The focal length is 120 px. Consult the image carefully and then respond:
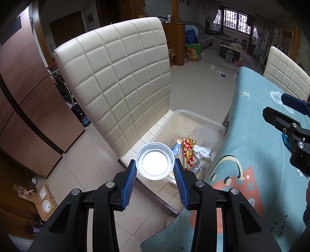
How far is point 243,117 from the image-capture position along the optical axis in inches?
9.03

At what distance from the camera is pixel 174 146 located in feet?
1.697

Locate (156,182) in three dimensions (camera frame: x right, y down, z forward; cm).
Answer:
(0.5, 21.2, 46.3)

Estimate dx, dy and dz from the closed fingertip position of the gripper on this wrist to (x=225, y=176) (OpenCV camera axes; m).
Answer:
(0.116, 0.039, 0.032)

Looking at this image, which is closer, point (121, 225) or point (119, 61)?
point (119, 61)

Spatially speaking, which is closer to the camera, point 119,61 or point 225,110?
point 119,61

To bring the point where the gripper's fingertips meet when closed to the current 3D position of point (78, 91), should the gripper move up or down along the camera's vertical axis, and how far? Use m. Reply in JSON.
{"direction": "up", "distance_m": 0.135}

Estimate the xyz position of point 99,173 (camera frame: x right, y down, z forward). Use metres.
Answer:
(-0.505, 0.379, 0.953)

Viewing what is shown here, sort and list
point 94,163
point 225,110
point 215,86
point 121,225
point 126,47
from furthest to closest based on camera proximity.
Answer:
point 215,86 → point 225,110 → point 94,163 → point 121,225 → point 126,47

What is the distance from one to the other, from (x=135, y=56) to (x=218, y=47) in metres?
4.393

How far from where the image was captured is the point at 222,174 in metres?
0.169

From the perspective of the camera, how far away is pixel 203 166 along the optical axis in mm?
450

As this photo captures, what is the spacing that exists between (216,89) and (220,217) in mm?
1762

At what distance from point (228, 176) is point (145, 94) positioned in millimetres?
402

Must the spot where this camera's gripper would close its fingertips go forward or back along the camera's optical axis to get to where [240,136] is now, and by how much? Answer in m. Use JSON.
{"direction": "forward", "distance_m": 0.070}

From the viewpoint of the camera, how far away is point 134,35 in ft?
0.927

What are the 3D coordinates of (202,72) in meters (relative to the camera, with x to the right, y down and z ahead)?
(0.835, -1.051, 1.819)

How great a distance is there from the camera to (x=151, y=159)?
129 millimetres

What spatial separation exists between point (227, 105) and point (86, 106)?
1545mm

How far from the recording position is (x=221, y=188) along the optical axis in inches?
5.93

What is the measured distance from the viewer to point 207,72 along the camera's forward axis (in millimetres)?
1836

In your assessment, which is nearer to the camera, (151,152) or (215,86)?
(151,152)

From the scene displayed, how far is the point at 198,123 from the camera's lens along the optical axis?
458 mm

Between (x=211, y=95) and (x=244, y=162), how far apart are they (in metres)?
1.523

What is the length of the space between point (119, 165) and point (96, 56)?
36.15 inches

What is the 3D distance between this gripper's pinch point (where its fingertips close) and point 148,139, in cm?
45.5

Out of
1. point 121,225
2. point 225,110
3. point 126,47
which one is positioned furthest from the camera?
point 225,110
